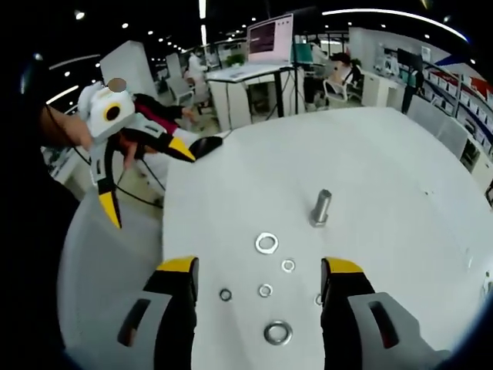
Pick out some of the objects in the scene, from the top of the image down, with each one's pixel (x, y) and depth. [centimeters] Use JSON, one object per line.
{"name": "office chair", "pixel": [183, 94], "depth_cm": 207.7}
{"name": "white desk", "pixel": [236, 119], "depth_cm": 195.2}
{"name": "silver metal bolt", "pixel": [319, 216], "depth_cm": 22.5}
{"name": "silver metal nut", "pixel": [261, 237], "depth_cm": 24.5}
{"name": "silver metal nut", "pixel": [288, 265], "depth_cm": 20.8}
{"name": "silver metal nut", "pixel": [265, 290], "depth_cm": 18.8}
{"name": "metal washer", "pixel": [225, 294], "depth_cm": 18.8}

